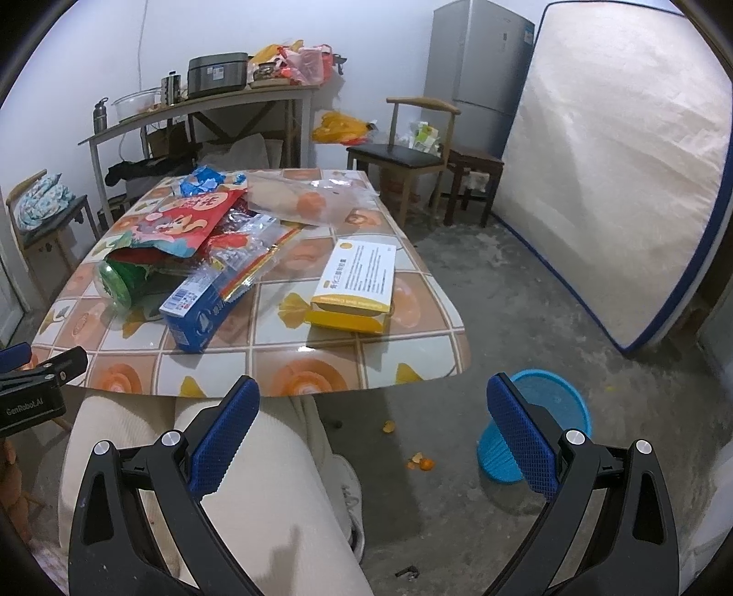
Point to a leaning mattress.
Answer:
[609,174]

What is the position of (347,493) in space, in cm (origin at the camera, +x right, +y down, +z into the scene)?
(-6.0, 37.2, 47.6)

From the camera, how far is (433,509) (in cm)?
51.8

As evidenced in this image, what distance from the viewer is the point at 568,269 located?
4.013ft

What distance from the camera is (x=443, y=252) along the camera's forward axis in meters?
1.32

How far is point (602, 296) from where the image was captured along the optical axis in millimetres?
1023

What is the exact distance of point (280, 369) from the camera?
0.790 feet

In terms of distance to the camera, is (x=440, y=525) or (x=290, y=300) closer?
(x=290, y=300)

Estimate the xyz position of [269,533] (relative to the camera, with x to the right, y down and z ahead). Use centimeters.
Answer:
(-8.0, 16.7, 14.8)

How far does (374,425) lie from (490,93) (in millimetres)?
2061

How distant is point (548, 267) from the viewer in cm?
135.9

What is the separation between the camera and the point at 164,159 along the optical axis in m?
1.03

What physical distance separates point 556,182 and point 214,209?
1595 millimetres

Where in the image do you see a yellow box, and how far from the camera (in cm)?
(358, 287), 26.0 cm

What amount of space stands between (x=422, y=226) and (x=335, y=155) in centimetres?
82.4

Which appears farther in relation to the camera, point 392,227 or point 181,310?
point 392,227

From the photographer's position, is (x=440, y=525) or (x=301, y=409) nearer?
(x=301, y=409)

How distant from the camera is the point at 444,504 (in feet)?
1.73

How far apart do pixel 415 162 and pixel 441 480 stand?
1.20 metres
